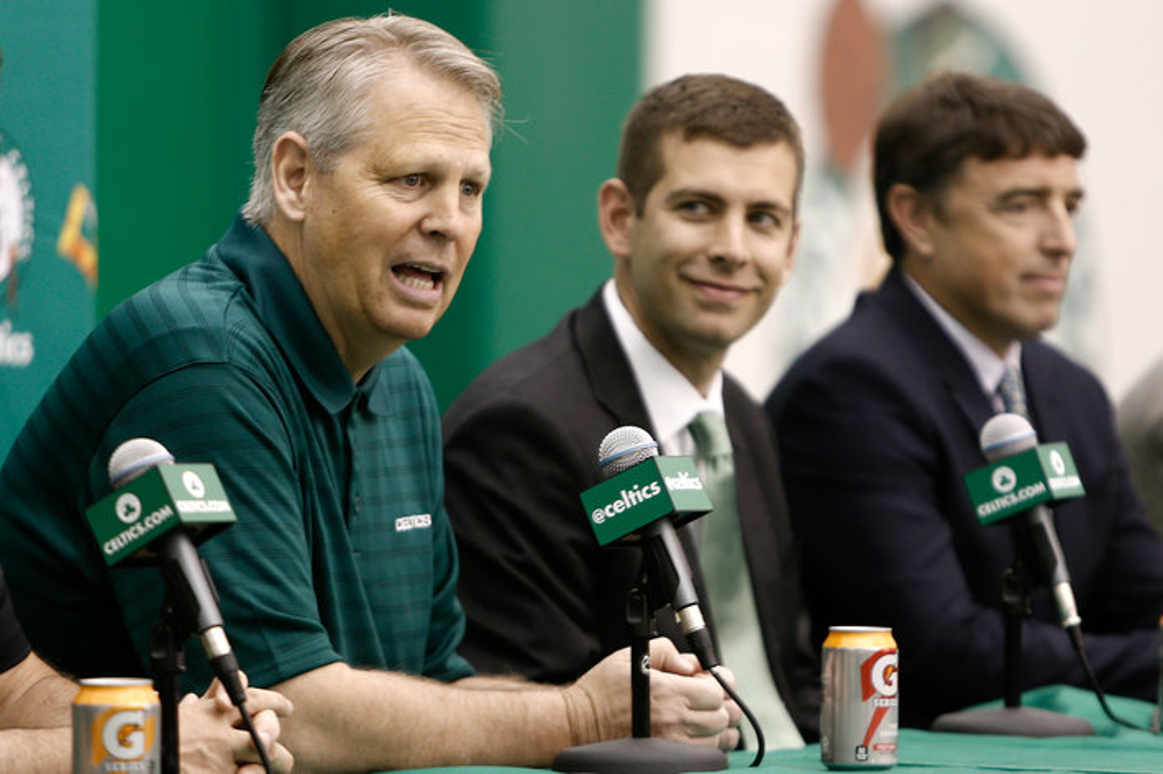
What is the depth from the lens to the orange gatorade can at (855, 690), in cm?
531.2
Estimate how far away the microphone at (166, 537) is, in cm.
414.1
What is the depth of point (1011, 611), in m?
6.520
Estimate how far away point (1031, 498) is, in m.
6.227
